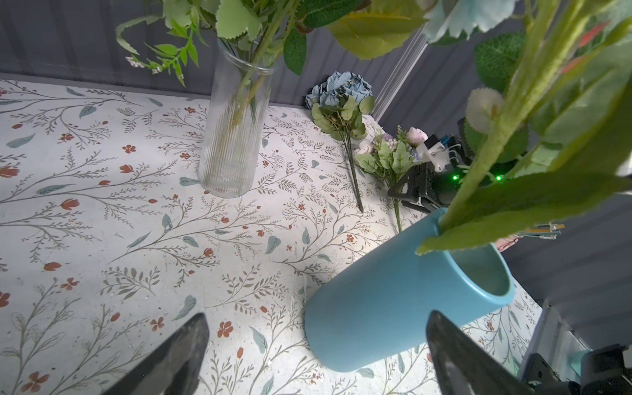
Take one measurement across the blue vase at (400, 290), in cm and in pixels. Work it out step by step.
True span: about 21.5 cm
Edges: (306, 334), (494, 247)
Span in the image = sqrt((494 - 306)^2 + (334 - 247)^2) = 207 px
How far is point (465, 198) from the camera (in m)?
0.136
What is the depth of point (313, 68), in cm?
61.7
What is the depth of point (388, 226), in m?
0.483
